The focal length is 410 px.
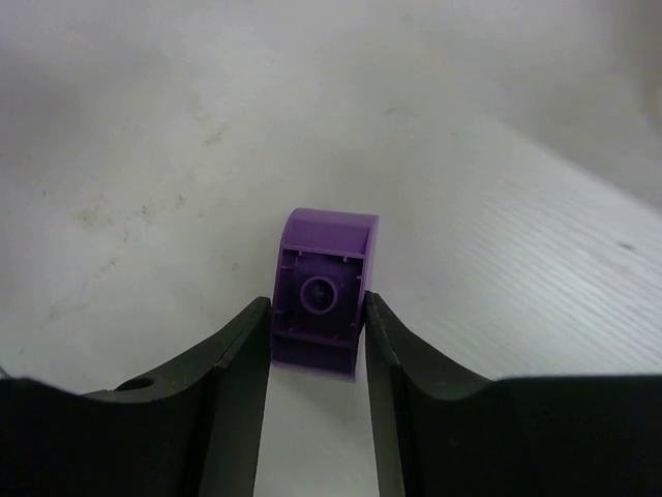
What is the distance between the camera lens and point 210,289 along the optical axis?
0.626 feet

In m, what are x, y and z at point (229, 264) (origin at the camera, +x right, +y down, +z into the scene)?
(-0.048, 0.006, 0.190)

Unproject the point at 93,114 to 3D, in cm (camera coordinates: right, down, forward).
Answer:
(-12.7, -7.3, 21.5)

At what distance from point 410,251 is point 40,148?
204mm

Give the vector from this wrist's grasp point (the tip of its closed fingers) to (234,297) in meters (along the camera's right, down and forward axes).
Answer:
(-0.040, 0.002, 0.039)

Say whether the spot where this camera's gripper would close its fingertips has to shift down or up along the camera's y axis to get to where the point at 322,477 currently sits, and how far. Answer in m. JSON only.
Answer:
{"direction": "down", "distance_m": 0.076}

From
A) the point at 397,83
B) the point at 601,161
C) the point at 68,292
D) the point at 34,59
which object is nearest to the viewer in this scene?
the point at 601,161

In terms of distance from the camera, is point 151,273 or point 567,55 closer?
point 567,55

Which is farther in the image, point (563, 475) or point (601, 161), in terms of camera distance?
point (601, 161)

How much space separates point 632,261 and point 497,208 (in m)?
0.06

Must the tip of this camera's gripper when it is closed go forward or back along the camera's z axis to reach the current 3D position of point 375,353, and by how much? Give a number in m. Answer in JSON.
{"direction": "back", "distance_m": 0.046}

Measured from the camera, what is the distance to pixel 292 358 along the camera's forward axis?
0.13 meters

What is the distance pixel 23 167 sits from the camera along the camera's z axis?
22.0cm

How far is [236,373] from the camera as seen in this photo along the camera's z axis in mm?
90

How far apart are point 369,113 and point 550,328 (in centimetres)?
11.9

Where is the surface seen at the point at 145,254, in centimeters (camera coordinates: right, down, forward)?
(-9.2, 0.1, 19.9)

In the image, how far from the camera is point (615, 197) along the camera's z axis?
161mm

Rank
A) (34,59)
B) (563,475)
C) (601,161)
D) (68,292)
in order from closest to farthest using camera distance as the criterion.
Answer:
(563,475), (601,161), (68,292), (34,59)

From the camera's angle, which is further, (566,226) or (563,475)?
(566,226)

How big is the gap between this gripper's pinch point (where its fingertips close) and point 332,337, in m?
0.02

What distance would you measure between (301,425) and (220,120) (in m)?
0.15

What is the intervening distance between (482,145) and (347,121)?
0.06 meters

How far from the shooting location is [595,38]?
16.9cm

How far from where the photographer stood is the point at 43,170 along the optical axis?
8.54 inches

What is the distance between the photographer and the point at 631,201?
6.30 inches

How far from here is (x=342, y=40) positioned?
191 mm
